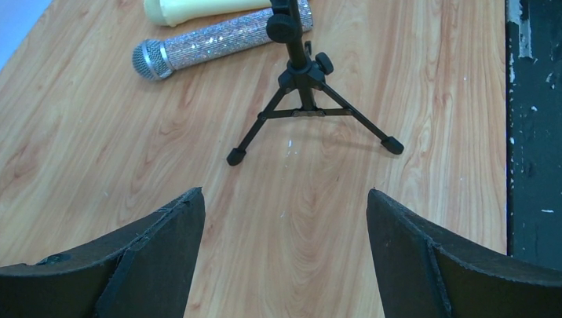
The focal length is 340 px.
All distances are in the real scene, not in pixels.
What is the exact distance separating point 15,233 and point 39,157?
9.8cm

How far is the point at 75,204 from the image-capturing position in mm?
392

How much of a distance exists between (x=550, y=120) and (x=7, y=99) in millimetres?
687

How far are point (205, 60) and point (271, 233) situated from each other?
0.243 meters

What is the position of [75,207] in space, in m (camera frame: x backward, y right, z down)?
(-0.391, -0.235, 0.056)

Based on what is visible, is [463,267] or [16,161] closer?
[463,267]

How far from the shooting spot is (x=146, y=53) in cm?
41.2

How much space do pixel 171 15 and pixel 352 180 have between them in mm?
336

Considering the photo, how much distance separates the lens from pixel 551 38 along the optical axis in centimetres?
35.6

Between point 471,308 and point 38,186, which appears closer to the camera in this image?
point 471,308

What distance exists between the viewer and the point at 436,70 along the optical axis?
0.372m

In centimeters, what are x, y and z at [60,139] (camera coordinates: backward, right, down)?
(-44.3, -28.6, -2.5)

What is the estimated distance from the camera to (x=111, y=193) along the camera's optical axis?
38.9 cm

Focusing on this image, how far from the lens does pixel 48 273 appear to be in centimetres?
5.6

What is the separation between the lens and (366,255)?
303 mm

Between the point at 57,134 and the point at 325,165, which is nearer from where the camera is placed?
the point at 325,165

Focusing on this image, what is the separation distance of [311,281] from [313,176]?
4.02 inches

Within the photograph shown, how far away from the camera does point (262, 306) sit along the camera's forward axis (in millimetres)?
302

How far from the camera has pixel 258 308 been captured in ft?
0.992

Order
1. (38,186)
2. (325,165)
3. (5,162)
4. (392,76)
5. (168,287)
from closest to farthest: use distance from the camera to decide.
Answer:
(168,287)
(325,165)
(392,76)
(38,186)
(5,162)

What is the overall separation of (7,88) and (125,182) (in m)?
0.293

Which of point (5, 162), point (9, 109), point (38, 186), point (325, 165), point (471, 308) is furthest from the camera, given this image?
point (9, 109)

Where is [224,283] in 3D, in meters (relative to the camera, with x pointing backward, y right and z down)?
(-0.318, -0.053, 0.116)
